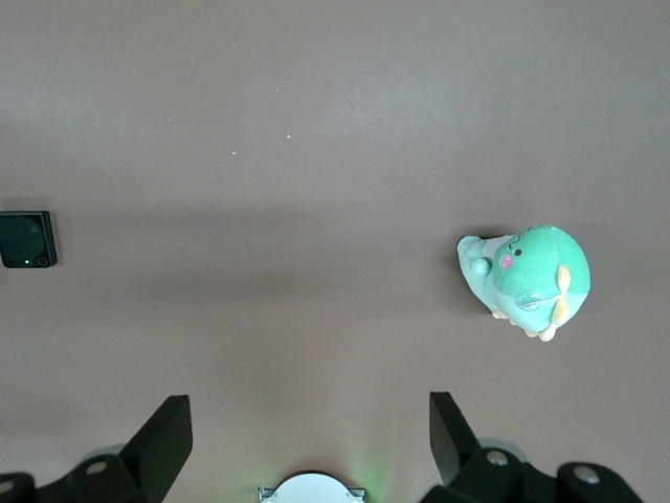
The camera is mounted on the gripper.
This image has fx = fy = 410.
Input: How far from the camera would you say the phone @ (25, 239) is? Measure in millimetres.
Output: 580
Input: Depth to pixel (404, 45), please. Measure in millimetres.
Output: 537
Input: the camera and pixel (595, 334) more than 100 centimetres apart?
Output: no
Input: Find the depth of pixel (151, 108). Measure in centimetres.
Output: 55.3
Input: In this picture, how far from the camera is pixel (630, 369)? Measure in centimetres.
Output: 66.0
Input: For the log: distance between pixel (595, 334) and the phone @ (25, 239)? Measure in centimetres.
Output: 88.0
